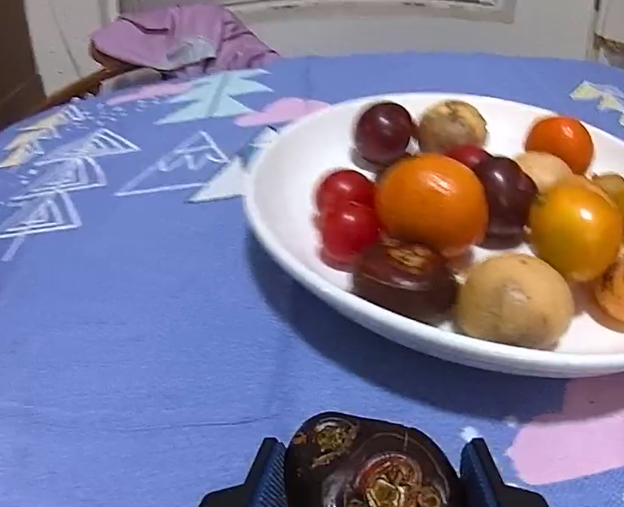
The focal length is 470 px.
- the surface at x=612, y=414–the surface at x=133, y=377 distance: 7.5 inches
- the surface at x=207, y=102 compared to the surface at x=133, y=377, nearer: the surface at x=133, y=377
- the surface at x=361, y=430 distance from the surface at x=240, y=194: 8.0 inches
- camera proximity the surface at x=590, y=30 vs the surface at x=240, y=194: the surface at x=240, y=194
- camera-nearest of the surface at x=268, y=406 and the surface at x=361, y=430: the surface at x=361, y=430
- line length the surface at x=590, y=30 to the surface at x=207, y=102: 54.0 inches
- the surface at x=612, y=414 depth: 5.8 inches
